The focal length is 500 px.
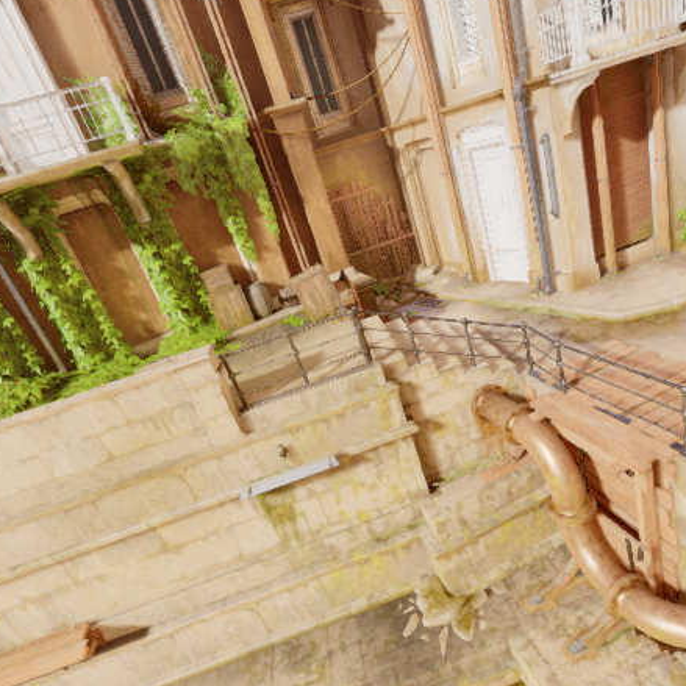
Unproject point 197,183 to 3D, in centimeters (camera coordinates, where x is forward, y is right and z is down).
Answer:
(1203, -326, -363)

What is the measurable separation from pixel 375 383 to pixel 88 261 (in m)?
7.91

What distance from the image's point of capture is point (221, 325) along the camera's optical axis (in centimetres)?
1264

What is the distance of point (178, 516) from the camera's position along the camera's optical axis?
8.54 m

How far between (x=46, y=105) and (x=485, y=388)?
10.7 meters

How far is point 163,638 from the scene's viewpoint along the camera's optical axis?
363 inches

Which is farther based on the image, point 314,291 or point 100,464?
point 314,291

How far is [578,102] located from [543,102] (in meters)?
1.05

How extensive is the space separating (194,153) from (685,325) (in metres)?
10.8

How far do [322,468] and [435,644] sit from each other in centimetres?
366

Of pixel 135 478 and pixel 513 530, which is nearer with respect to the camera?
pixel 135 478

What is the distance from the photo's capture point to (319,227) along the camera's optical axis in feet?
43.2

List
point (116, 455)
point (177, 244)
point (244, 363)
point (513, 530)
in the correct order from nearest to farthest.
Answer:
point (116, 455) → point (513, 530) → point (244, 363) → point (177, 244)

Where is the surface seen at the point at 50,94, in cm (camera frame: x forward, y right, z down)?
(974, -518, -443)

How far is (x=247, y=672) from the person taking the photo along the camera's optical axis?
9.10 m

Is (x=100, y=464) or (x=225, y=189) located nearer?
(x=100, y=464)

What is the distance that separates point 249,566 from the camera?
360 inches

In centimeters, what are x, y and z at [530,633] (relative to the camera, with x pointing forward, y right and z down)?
(786, 314, 485)

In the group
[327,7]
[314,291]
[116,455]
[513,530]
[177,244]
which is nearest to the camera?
[116,455]

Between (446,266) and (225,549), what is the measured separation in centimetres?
1030

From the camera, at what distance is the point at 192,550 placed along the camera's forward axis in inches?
352

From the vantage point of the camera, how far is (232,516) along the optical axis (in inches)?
347

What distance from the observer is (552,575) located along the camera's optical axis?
8.65 metres
